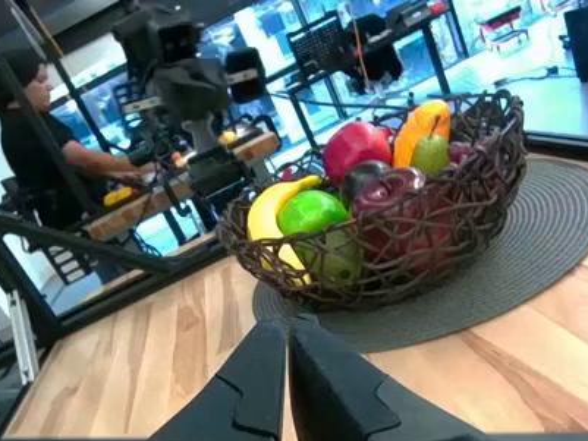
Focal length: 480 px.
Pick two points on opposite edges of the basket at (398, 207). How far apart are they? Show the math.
True size ≈ 24.9 cm
Opposite edges: (257, 278), (524, 152)
Apparent size = √((524 - 257)² + (278 - 152)²) = 295 px
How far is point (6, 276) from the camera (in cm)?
76.5
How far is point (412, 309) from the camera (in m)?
0.41
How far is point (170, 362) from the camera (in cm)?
54.7
